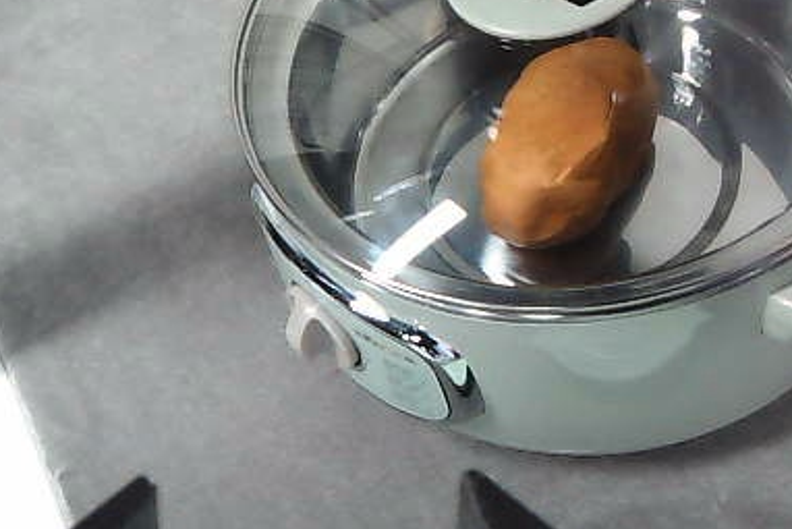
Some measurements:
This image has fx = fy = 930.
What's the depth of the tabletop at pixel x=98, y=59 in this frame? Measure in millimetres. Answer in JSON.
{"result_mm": 603}
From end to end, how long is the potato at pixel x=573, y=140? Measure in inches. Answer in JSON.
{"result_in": 3.5}
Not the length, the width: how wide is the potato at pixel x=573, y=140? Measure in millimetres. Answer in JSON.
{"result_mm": 64}
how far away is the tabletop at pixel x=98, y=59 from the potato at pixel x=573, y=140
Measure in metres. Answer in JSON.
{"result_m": 0.355}
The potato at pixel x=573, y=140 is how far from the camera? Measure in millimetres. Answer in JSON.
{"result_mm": 350}
